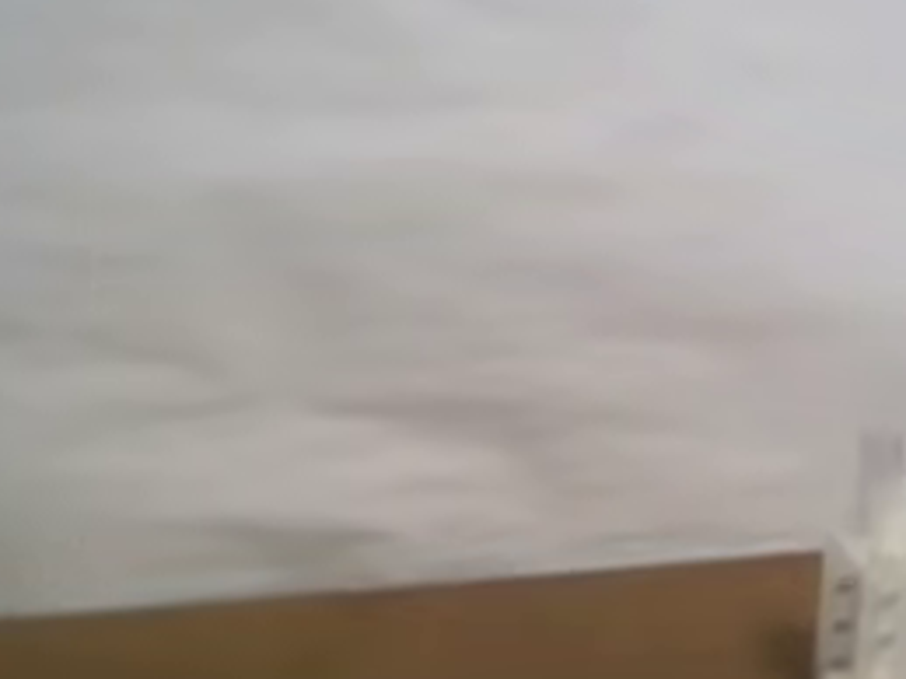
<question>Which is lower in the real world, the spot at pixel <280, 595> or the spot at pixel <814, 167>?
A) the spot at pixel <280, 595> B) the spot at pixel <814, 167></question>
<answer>A</answer>
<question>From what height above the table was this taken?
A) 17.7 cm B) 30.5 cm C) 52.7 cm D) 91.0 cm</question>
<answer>B</answer>
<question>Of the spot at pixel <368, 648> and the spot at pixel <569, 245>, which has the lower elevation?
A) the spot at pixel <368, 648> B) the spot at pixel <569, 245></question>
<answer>A</answer>
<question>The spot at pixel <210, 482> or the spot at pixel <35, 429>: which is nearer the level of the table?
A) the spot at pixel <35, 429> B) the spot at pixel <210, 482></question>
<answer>B</answer>
